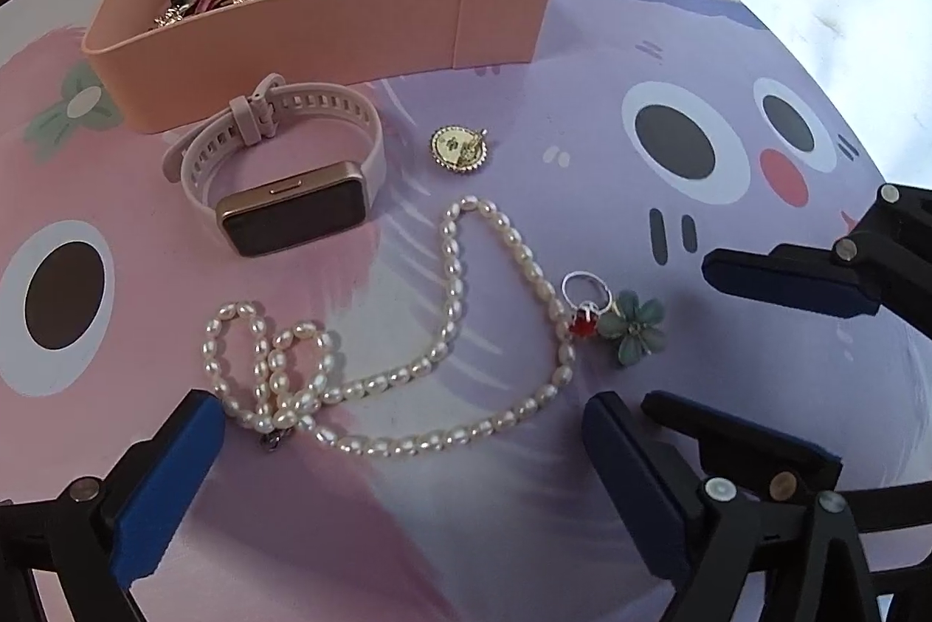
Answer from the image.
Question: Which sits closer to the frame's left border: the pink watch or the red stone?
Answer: the pink watch

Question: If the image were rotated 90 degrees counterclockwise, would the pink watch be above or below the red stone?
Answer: below

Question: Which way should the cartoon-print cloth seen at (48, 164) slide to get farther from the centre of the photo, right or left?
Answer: left

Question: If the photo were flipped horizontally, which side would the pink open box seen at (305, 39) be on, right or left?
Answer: right

